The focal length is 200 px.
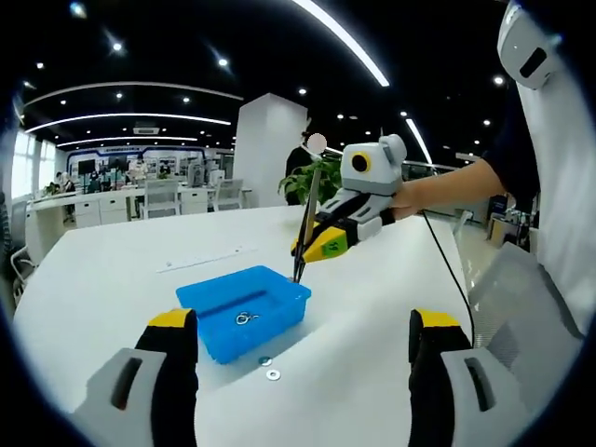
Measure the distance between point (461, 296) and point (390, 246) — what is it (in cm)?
38.5

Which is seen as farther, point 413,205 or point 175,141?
point 175,141

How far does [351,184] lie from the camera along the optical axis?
0.261 meters

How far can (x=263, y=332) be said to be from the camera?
0.218m

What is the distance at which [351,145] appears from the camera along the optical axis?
0.235 metres

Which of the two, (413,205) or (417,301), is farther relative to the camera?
(417,301)

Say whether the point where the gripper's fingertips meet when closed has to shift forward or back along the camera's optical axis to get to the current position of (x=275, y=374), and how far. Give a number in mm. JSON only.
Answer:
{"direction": "forward", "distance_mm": 59}

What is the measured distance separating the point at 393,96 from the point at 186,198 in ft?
12.873

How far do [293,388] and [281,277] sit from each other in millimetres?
186

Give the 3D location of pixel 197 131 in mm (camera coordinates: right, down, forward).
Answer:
(-3121, -2773, 4831)

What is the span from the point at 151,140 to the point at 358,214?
640.5cm

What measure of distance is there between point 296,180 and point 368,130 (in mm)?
4758

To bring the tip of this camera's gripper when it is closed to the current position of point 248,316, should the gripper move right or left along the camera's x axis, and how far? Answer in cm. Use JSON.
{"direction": "left", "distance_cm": 8.6}

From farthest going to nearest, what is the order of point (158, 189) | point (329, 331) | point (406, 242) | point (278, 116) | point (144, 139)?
point (144, 139) > point (278, 116) > point (158, 189) > point (406, 242) > point (329, 331)

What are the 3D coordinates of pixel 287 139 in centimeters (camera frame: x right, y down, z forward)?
(-27.6, -160.6, 347.1)

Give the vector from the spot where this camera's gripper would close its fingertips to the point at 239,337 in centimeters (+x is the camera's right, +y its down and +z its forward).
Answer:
(-7.3, 6.9, 7.2)

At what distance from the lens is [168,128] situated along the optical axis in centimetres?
421.2

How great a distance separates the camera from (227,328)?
9.37 inches

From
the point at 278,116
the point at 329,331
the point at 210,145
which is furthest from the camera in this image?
the point at 210,145

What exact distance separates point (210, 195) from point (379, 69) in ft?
9.924

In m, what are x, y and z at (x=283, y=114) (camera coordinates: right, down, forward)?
(-0.348, -2.089, 3.306)

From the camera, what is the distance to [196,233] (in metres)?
0.644

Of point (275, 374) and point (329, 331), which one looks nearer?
point (275, 374)

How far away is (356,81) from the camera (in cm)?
266.1

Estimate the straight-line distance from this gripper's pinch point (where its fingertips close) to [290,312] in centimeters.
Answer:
15.0

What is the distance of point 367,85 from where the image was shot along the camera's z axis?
2.696 metres

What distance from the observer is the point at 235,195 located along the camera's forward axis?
2.917 m
